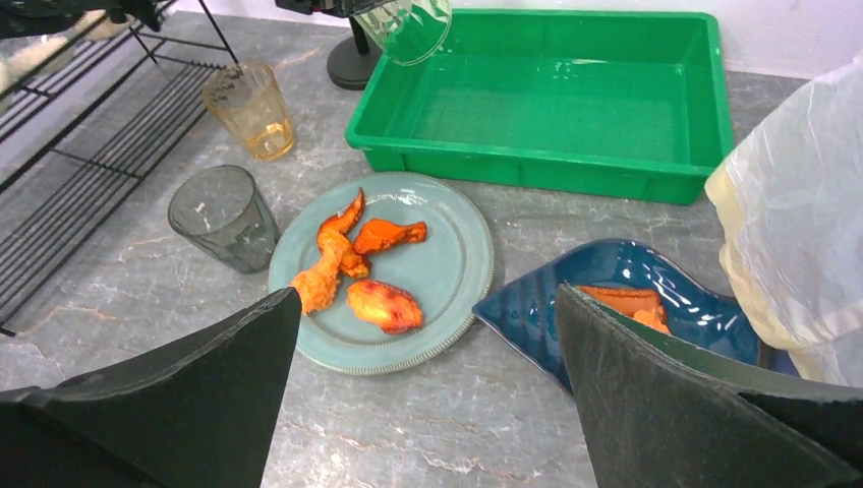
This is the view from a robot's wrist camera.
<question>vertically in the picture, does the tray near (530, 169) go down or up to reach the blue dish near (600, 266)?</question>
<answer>down</answer>
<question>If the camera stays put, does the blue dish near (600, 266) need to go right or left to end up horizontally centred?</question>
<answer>left</answer>
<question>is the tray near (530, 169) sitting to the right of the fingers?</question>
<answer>Yes</answer>
